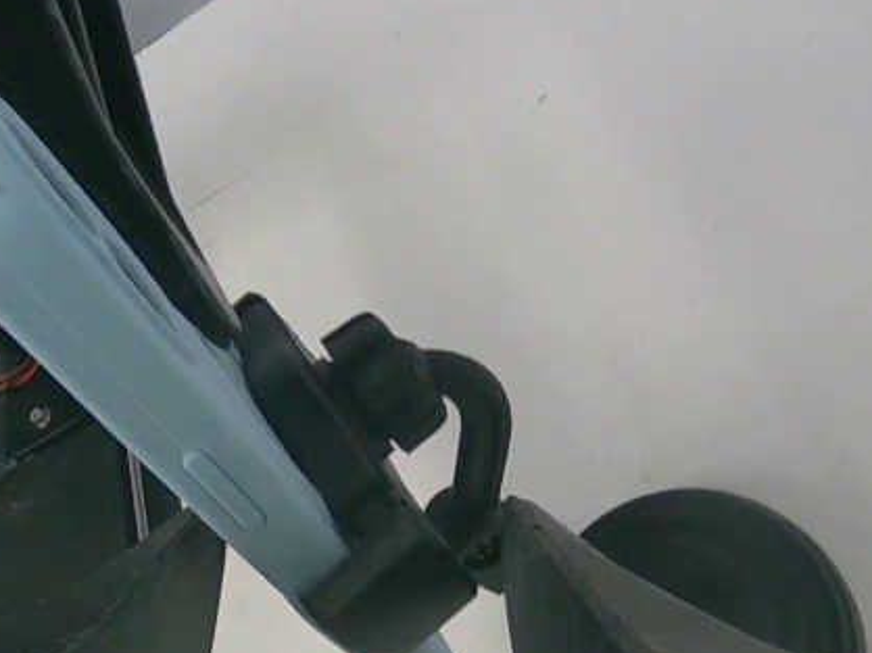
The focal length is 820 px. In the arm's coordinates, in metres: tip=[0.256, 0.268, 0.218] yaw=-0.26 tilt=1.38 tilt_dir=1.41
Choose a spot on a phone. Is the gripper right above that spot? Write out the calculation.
Phone: pixel (76, 311)
Where the gripper would land: (362, 522)
Offset right in the picture: about 0.002 m
Offset up in the picture: about 0.000 m
Picture right, in the arm's axes = (cos(yaw), sin(yaw)) = (cos(-0.26), sin(-0.26)) = (0.966, -0.257)
Picture up, in the arm's axes = (-sin(yaw), cos(yaw)) = (0.257, 0.966)
Move = offset right * picture right + offset up * picture up = 0.002 * (0.966, -0.257) + 0.000 * (0.257, 0.966) = (0.002, -0.001) m
Goal = tip + move = (0.256, 0.268) + (0.002, -0.001) = (0.258, 0.267) m
Length of the move = sqrt(0.002^2 + (-0.001)^2) = 0.002 m
Lined up (within 0.02 m)? 0.002 < 0.02, so yes
